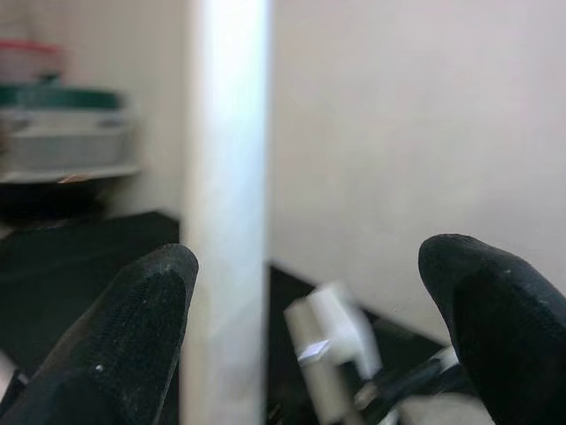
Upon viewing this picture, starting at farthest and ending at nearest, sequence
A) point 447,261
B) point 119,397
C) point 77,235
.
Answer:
1. point 77,235
2. point 447,261
3. point 119,397

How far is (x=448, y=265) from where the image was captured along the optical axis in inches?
3.43

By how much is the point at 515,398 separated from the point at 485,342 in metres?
0.01

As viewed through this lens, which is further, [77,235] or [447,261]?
[77,235]

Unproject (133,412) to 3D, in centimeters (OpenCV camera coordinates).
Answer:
(-2.6, 3.5, 6.3)

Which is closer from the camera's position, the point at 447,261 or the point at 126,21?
the point at 447,261

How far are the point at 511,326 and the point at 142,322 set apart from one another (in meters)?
0.07

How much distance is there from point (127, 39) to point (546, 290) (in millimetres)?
987

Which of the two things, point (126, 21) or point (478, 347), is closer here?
point (478, 347)

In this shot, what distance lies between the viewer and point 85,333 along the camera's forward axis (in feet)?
0.20

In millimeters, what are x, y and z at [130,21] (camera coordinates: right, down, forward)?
(-357, -438, 835)

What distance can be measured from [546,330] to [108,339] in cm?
7.4

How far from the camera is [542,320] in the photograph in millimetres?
62

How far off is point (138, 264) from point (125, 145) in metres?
0.98

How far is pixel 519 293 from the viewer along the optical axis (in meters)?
0.07

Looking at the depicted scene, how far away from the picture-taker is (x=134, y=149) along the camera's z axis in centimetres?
95.2

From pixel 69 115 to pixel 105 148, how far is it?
0.11m

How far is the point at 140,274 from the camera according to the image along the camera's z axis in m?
0.08

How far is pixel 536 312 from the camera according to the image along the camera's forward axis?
0.208ft

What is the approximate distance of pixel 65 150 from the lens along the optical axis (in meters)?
0.90

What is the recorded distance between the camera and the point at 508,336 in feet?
0.22

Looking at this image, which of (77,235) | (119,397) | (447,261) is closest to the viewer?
(119,397)

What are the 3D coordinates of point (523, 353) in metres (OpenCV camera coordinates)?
(0.043, 0.026, 0.064)
